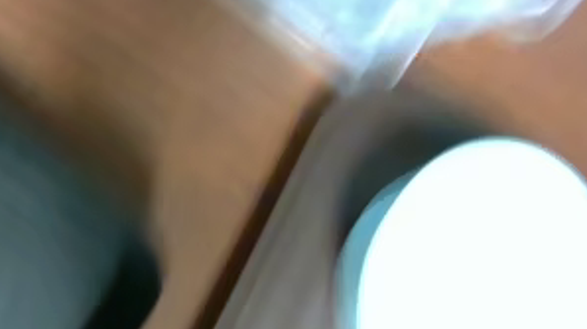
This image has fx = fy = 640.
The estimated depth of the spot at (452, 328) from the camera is 31.2 cm.
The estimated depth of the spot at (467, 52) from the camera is 35.2 cm.
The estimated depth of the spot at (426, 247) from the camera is 31.1 cm.
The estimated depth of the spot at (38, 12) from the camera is 25.8 cm.
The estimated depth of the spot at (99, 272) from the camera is 25.9 cm.
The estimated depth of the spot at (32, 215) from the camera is 24.9 cm.
